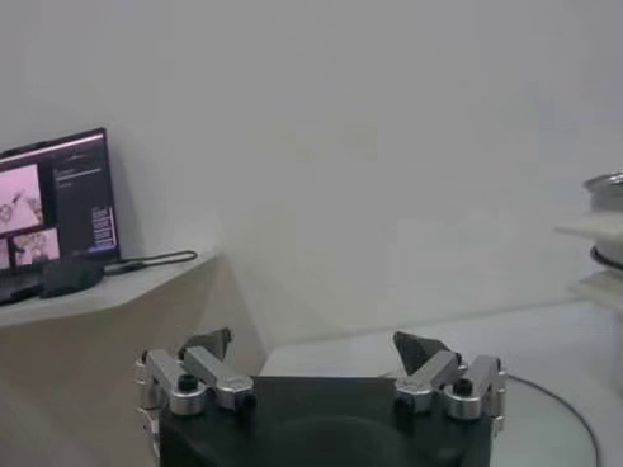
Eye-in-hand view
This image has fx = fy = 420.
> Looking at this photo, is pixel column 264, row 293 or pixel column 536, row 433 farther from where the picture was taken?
Seen from the camera, of pixel column 264, row 293 and pixel column 536, row 433 the further one is pixel column 264, row 293.
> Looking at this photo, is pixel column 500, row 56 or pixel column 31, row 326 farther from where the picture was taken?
Seen from the camera, of pixel column 500, row 56 and pixel column 31, row 326 the further one is pixel column 31, row 326.
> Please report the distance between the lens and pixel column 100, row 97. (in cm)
From where the picture was taken, pixel column 100, row 97 is about 78.0 centimeters away.
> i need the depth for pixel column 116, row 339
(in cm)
Pixel column 116, row 339 has a depth from the camera of 83.3 centimeters.
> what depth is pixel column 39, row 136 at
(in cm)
As far as I can tell, pixel column 39, row 136 is 80.6 centimeters from the camera.
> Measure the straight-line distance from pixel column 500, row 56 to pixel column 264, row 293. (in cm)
A straight line from pixel column 500, row 56 to pixel column 264, row 293 would be 56.7 centimeters long.
